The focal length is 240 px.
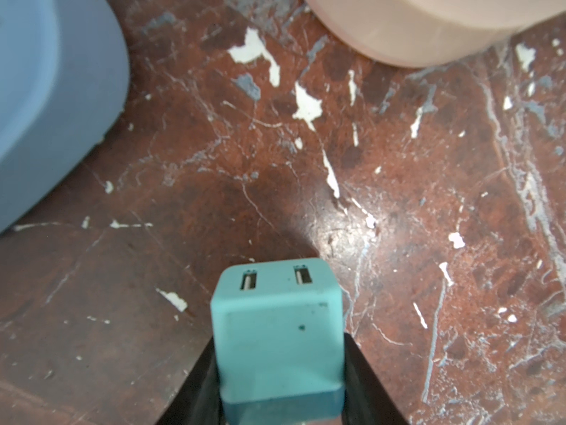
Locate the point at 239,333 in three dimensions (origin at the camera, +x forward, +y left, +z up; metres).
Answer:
(0.071, 0.013, -0.033)

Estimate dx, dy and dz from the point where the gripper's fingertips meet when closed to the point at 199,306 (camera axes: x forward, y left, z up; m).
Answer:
(0.001, 0.034, 0.016)

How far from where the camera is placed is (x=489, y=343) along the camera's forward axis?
116 mm

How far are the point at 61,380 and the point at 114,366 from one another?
0.81 inches

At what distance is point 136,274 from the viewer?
8.9 centimetres

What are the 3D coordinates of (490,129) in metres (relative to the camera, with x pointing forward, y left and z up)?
(0.089, -0.080, 0.030)

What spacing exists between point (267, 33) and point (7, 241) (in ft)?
0.350

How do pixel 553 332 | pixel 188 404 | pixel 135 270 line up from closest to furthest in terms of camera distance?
pixel 188 404
pixel 135 270
pixel 553 332

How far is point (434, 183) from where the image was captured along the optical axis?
0.303 ft

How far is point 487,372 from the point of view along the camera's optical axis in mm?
121

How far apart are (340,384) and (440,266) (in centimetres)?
6.4

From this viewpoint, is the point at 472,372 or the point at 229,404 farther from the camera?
the point at 472,372

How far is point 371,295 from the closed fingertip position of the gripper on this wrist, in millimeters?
41

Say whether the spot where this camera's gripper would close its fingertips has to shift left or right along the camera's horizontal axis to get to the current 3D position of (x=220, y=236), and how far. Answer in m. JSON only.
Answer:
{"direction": "left", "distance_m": 0.025}

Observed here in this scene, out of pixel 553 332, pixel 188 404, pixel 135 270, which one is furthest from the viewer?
pixel 553 332

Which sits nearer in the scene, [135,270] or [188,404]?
[188,404]

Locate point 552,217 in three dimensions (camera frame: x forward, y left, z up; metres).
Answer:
(0.102, -0.119, -0.002)

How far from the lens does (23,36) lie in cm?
4.5

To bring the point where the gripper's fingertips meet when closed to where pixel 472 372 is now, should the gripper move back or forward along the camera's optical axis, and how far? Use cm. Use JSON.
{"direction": "forward", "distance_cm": 2.5}

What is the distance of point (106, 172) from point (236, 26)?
6.0cm

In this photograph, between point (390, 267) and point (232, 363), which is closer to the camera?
point (232, 363)

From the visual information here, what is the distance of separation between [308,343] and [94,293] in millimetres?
79

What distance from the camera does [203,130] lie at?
7.9 cm

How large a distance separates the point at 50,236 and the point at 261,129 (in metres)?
0.079

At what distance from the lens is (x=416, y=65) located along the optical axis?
0.077 metres

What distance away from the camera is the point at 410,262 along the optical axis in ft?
0.328

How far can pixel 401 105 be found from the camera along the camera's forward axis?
0.084 m
